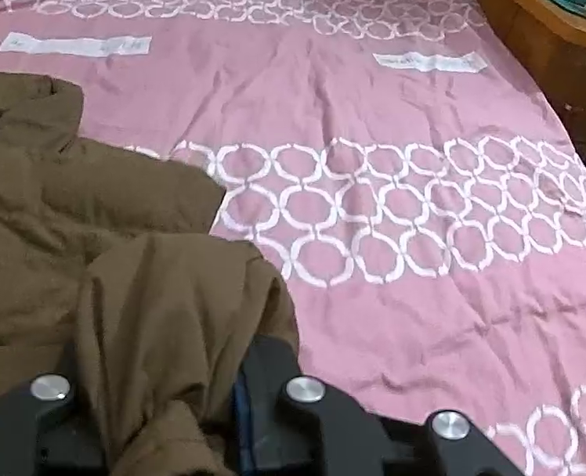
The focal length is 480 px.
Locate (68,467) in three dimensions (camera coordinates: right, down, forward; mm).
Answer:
(-34, 40, 67)

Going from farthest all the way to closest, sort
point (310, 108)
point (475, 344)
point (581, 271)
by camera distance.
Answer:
point (310, 108), point (581, 271), point (475, 344)

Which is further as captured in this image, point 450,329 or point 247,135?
point 247,135

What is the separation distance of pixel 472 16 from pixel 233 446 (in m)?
0.97

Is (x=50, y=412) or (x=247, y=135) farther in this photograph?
(x=247, y=135)

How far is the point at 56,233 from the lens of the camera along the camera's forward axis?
11.48 inches

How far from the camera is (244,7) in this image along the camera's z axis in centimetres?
73.4

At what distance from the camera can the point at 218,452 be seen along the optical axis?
0.273ft

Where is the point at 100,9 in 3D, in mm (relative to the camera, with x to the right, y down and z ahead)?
(-287, -353, 642)

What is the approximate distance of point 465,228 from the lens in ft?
1.62

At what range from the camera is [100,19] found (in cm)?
62.3

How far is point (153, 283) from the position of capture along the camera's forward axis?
9.3 centimetres

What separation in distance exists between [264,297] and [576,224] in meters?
0.57

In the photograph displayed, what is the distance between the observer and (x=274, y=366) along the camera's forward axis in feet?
0.31

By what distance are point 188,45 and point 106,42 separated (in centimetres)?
11.6

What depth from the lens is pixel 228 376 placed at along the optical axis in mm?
91

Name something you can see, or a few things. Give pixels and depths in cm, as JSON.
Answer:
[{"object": "bed", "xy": [370, 126], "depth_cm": 58.1}, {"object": "wooden shelf", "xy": [562, 27], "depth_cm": 68.9}]

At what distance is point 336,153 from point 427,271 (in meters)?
0.17
